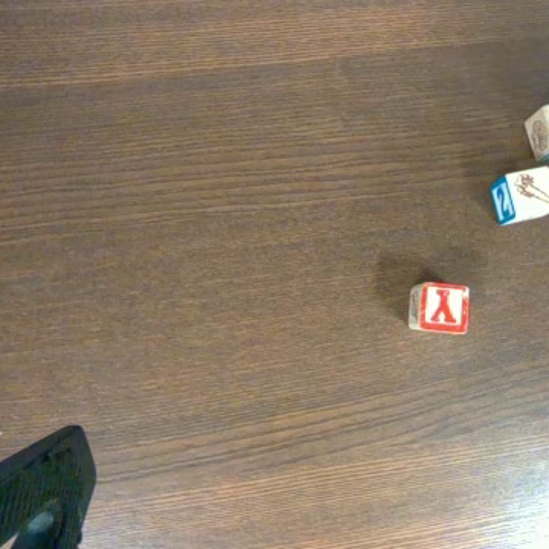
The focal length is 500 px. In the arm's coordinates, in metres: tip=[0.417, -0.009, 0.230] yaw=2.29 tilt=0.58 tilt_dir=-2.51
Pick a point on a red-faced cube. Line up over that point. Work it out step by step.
Red-faced cube: pixel (439, 299)
Going straight down, the gripper lands at: (315, 369)
Offset right in the image ≈ 0.078 m
Offset up in the image ≈ 0.046 m
Image right, in the arm's axes = (cos(yaw), sin(yaw)) = (cos(2.29), sin(2.29)) = (-0.659, 0.752)
Image up, in the arm's axes = (-sin(yaw), cos(yaw)) = (-0.752, -0.659)
Move = offset right × image right + offset up × image up = 0.078 × (-0.659, 0.752) + 0.046 × (-0.752, -0.659) = (-0.086, 0.028) m
New position = tip + move = (0.417, -0.009) + (-0.086, 0.028) = (0.331, 0.019) m
Length of the move = √((-0.086)² + 0.028²) = 0.090 m
Already lined up (within 0.02 m)? 0.090 ≥ 0.02, so no
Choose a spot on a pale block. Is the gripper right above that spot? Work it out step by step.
Pale block: pixel (522, 191)
Going straight down, the gripper lands at: (315, 369)
Offset right in the image ≈ 0.134 m
Offset up in the image ≈ 0.118 m
Image right, in the arm's axes = (cos(yaw), sin(yaw)) = (cos(2.29), sin(2.29)) = (-0.659, 0.752)
Image up, in the arm's axes = (-sin(yaw), cos(yaw)) = (-0.752, -0.659)
Move = offset right × image right + offset up × image up = 0.134 × (-0.659, 0.752) + 0.118 × (-0.752, -0.659) = (-0.177, 0.023) m
New position = tip + move = (0.417, -0.009) + (-0.177, 0.023) = (0.240, 0.014) m
Length of the move = √((-0.177)² + 0.023²) = 0.178 m
Lined up (within 0.02 m)? 0.178 ≥ 0.02, so no
